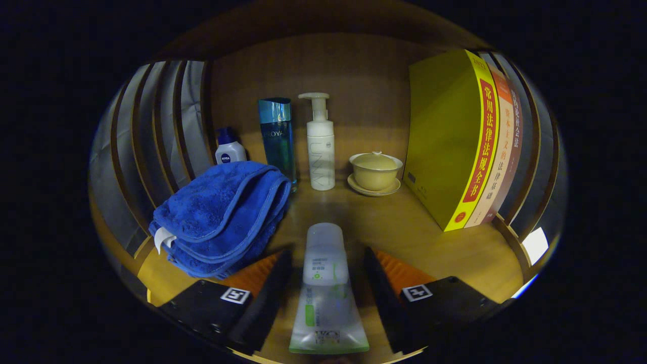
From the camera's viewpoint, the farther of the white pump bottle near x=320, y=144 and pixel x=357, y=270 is the white pump bottle near x=320, y=144.
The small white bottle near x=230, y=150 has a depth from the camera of 26.6 centimeters.
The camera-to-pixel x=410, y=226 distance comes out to 19.3 centimeters.
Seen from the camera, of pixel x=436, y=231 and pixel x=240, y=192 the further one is pixel x=436, y=231.
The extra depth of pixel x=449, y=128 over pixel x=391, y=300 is 8.6 centimeters.
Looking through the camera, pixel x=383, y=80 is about 21.6 centimeters away.
